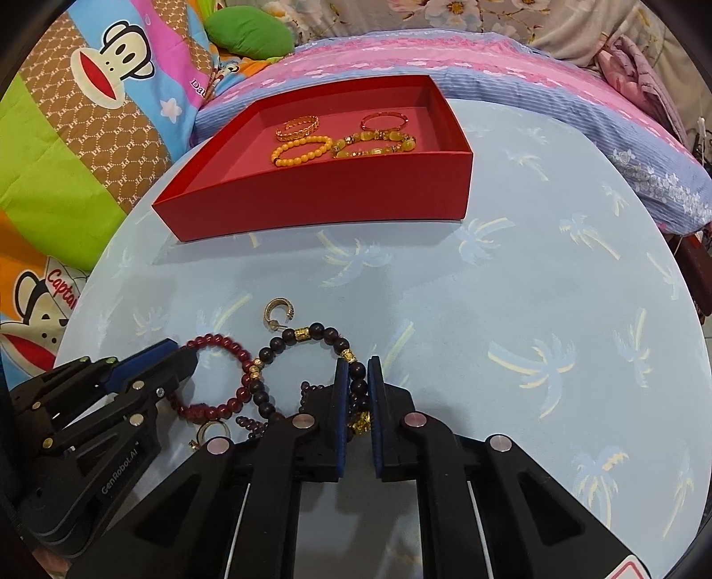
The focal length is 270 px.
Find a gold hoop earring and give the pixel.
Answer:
(278, 312)

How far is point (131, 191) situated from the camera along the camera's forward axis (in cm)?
30.6

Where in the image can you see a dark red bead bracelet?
(222, 345)

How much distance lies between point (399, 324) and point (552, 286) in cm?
9.6

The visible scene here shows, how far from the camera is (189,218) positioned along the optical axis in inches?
7.31

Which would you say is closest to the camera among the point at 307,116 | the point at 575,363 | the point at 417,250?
the point at 575,363

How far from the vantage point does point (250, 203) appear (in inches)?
6.75

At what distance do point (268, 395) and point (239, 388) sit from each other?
18mm

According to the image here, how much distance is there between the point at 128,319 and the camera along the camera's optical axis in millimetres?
181

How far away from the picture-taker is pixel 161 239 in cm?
23.1

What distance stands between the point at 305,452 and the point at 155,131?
0.54 m

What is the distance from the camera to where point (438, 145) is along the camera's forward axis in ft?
0.73

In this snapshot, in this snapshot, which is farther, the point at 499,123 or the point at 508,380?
the point at 499,123

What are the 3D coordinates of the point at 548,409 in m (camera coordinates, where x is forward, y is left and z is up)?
(0.101, -0.091, -0.052)

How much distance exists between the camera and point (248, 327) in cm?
15.5

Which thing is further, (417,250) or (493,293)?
(417,250)

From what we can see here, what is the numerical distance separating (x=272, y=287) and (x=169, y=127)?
461 mm

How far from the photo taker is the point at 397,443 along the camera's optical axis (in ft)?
0.24

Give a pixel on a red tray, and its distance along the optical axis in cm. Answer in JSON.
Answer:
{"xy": [311, 207], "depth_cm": 17.2}

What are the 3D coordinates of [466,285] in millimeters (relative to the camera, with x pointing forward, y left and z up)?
(144, -60, 8)
